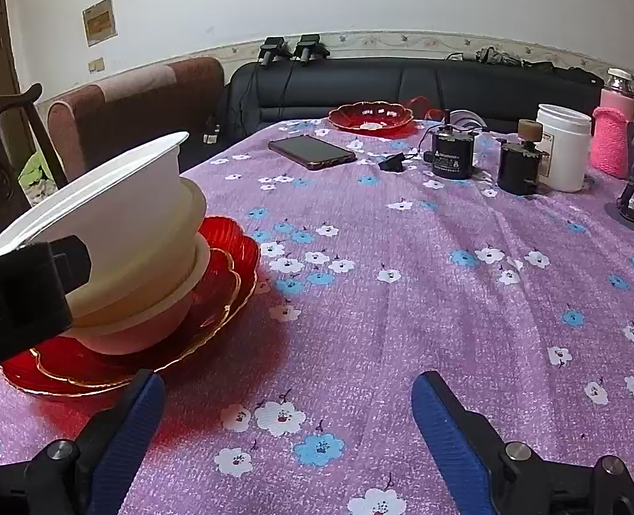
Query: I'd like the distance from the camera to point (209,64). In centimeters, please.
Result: 168.4 centimeters
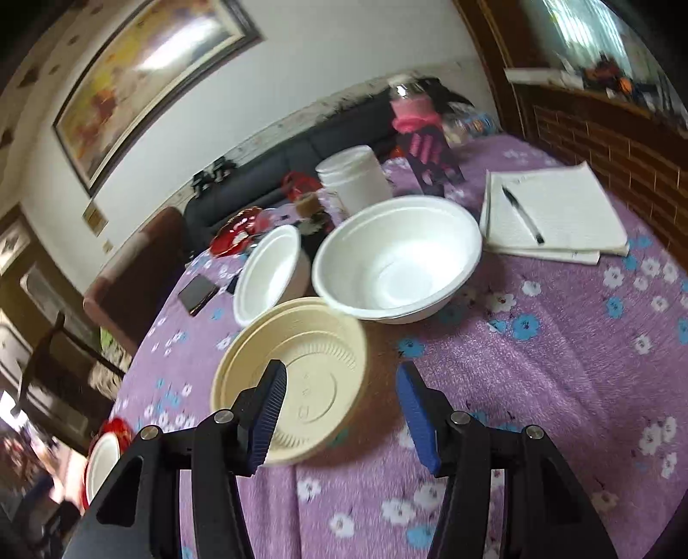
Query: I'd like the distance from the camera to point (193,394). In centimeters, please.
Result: 28.6 centimeters
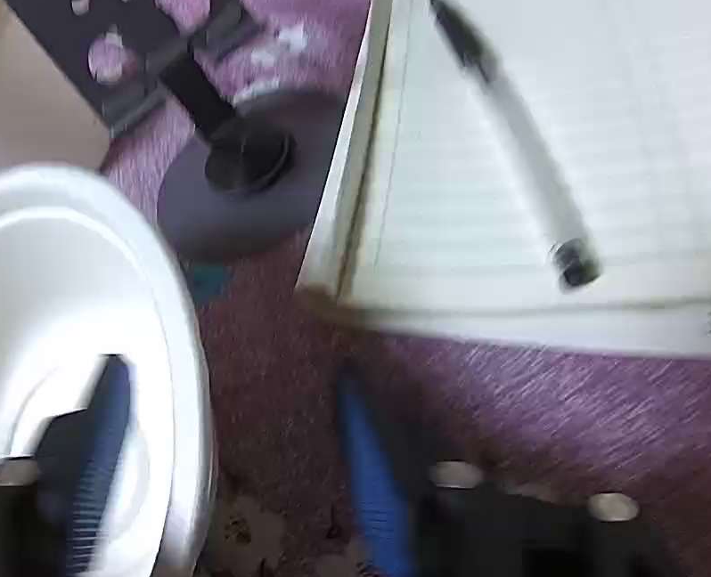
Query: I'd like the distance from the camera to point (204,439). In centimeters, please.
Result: 8.7 centimeters
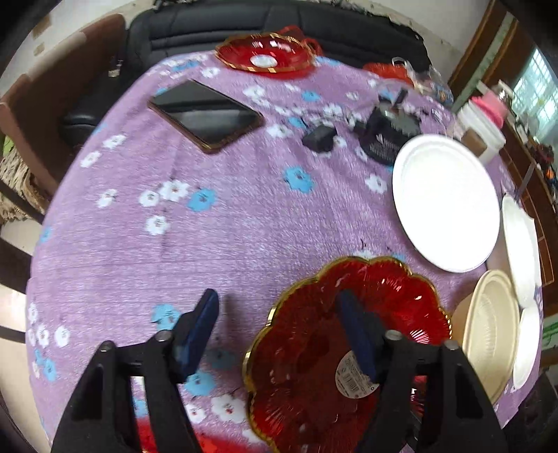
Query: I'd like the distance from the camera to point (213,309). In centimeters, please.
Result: 10.1 centimeters
